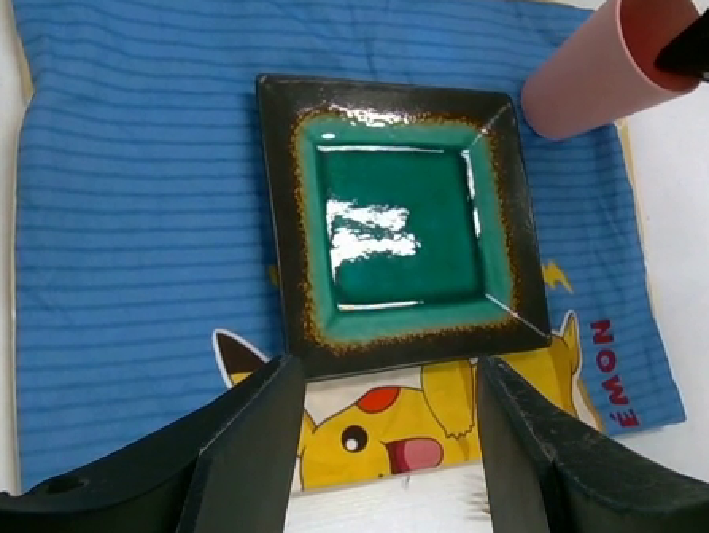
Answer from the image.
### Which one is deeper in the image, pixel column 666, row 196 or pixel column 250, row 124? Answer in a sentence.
Pixel column 666, row 196 is further away.

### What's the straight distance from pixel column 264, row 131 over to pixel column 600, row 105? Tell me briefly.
Best guess: 246 mm.

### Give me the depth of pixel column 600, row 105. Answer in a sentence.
That's 455 mm.

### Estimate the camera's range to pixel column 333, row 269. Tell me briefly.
Roughly 430 mm.

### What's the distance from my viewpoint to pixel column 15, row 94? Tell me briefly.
396 mm.

